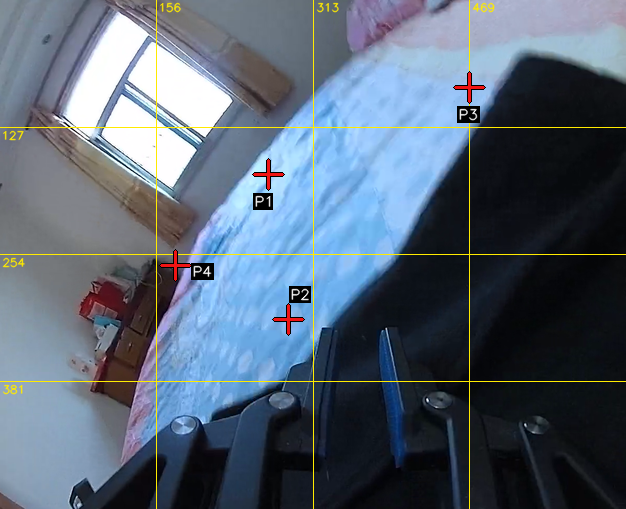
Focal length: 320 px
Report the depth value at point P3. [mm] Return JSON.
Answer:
{"answer_mm": 245}
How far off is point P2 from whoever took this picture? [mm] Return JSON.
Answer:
{"answer_mm": 306}
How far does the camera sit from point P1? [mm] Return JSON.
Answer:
{"answer_mm": 945}
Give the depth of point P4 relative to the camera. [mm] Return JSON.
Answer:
{"answer_mm": 2752}
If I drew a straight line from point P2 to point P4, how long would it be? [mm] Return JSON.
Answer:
{"answer_mm": 2738}
